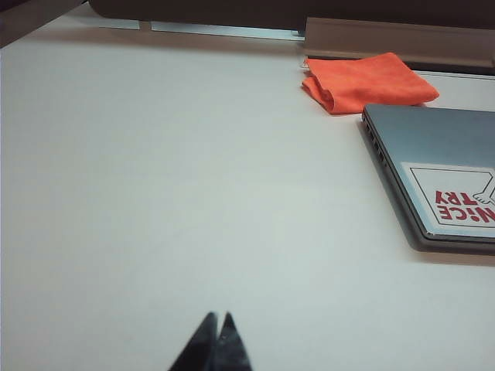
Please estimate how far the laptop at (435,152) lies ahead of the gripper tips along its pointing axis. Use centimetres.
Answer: Close to 27.0 cm.
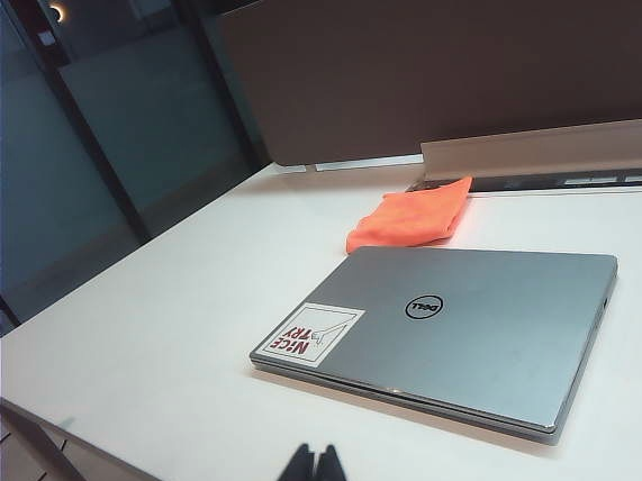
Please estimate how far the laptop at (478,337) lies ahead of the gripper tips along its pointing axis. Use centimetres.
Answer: Close to 30.2 cm.
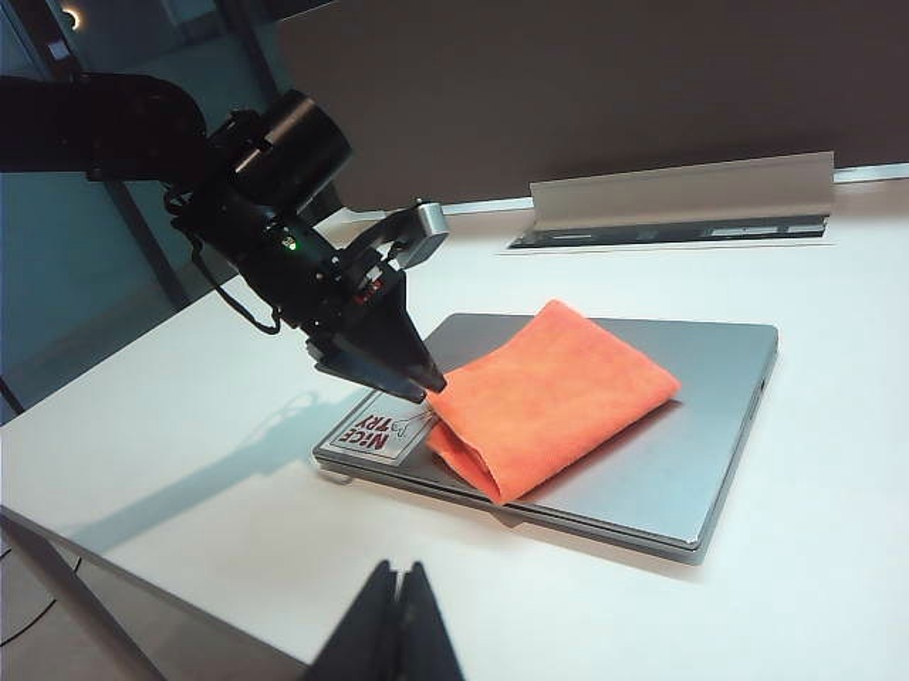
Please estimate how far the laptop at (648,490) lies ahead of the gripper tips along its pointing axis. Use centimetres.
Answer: Close to 23.3 cm.
